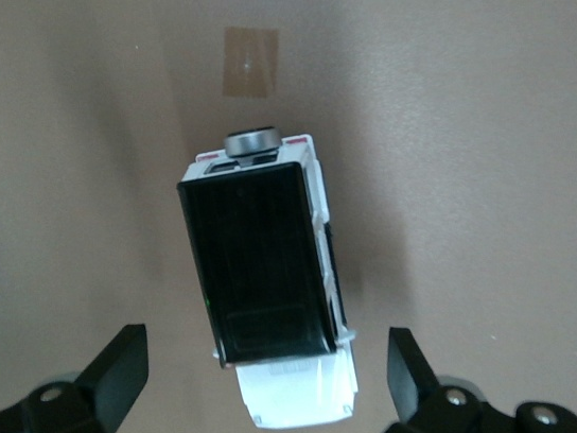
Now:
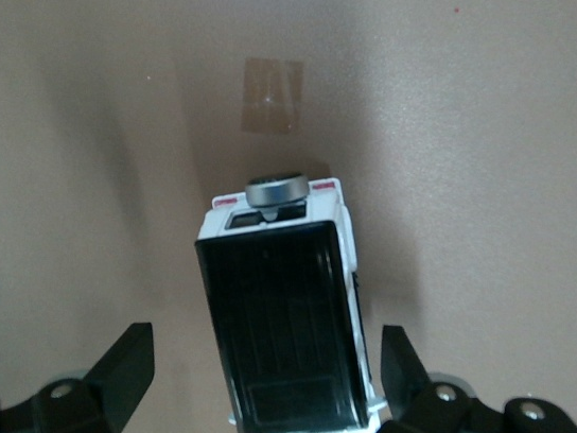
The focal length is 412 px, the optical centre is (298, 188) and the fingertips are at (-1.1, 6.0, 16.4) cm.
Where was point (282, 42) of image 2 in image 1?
[259, 12]
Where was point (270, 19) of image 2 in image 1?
out of view
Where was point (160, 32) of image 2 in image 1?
[147, 5]
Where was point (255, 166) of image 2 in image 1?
[235, 127]
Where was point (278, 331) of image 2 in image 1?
[252, 264]
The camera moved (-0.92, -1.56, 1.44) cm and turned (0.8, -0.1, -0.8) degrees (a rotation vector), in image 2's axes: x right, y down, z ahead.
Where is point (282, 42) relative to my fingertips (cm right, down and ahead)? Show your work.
Match in image 1: (259, 12)
Lens distortion: small
Corrected for the turn = (259, 12) rotated by (-0.8, 0.1, 0.8) degrees = (262, 18)
Parallax in y = 18 - 42 = -24 px
Pixels from centre = 18 - 188 = -170 px
Depth = (focal length * move down - pixels from centre * move ahead) / parallax = (412 * (-1.56) - (-170) * 1.44) / (-24) = (-642.72 - (-244.8)) / (-24) = -397.92 / (-24) = 16.6 cm
Right of the camera = (x - centre x) * depth / focal length = (282 - 298) * 16.6 / 412 = -0.6 cm
Down from the camera = (y - centre y) * depth / focal length = (42 - 188) * 16.6 / 412 = -5.9 cm
From the fingertips = (right, down, depth) - fingertips = (-0.6, -5.9, 16.6) - (-1.1, 6.0, 16.4) = (0.5, -11.9, 0.2) cm
Between the fingers? no
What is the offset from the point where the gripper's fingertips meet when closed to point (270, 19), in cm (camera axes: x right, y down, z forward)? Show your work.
Match in image 1: out of view, so can't triangulate
Depth ~ 16.0 cm
Right of the camera = (x - centre x) * depth / focal length = (270 - 298) * 16.0 / 412 = -1.1 cm
Down from the camera = (y - centre y) * depth / focal length = (19 - 188) * 16.0 / 412 = -6.6 cm
From the fingertips = (right, down, depth) - fingertips = (-1.1, -6.6, 16.0) - (-1.1, 6.0, 16.4) = (0.0, -12.6, -0.4) cm
Between the fingers? no
